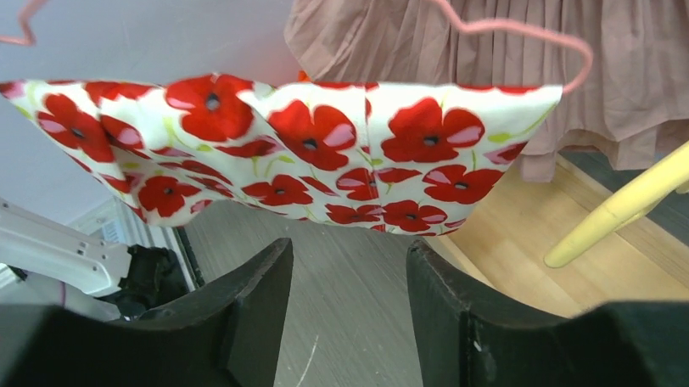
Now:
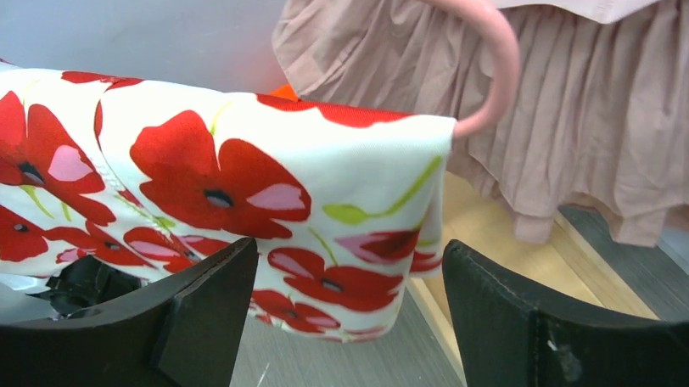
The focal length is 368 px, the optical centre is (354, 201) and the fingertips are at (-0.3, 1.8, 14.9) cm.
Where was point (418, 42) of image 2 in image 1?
[413, 12]
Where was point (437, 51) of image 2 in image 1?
[430, 17]
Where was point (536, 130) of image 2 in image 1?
[526, 73]
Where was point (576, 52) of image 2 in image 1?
out of view
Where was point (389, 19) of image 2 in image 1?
out of view
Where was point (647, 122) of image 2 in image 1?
[620, 46]
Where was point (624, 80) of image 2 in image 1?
[594, 14]
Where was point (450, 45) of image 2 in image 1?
[440, 9]
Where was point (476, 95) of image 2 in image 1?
[469, 52]
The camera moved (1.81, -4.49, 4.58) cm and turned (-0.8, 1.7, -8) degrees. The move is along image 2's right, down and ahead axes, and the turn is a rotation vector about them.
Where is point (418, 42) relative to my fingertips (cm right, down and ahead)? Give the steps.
Same point in image 1: (413, 12)
Lens distortion: small
With the camera's turn undone = (413, 12) rotated by (0.8, -1.7, 8) degrees = (428, 16)
Parallax in y = 16 - 42 = -26 px
Pixels from centre = 16 - 201 = -185 px
Depth = (focal length × move down - pixels from centre × move ahead) / parallax = (368 × (-4.49) - (-185) × 4.58) / (-26) = (-1652.32 - (-847.3)) / (-26) = -805.02 / (-26) = 31.0 cm
Right of the camera ≈ 5.4 cm
Down from the camera ≈ -13.5 cm
Offset = (right, down, depth) - fingertips = (5.4, -13.5, 31.0) - (-0.3, 1.8, 14.9) = (5.7, -15.3, 16.1) cm
Is that point where the fingertips would close? no
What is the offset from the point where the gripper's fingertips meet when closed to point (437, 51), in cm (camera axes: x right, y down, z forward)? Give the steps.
Same point in image 1: (430, 17)
Lens distortion: small
With the camera's turn undone = (430, 17) rotated by (0.8, -1.7, 8) degrees = (444, 23)
Parallax in y = 23 - 51 = -28 px
Pixels from centre = 23 - 201 = -178 px
Depth = (focal length × move down - pixels from centre × move ahead) / parallax = (368 × (-4.49) - (-178) × 4.58) / (-28) = (-1652.32 - (-815.24)) / (-28) = -837.08 / (-28) = 29.9 cm
Right of the camera = (x - centre x) × depth / focal length = (437 - 354) × 29.9 / 368 = 6.7 cm
Down from the camera = (y - centre y) × depth / focal length = (51 - 201) × 29.9 / 368 = -12.2 cm
Offset = (right, down, depth) - fingertips = (6.7, -12.2, 29.9) - (-0.3, 1.8, 14.9) = (7.0, -14.0, 15.0) cm
Is that point where the fingertips would close? no
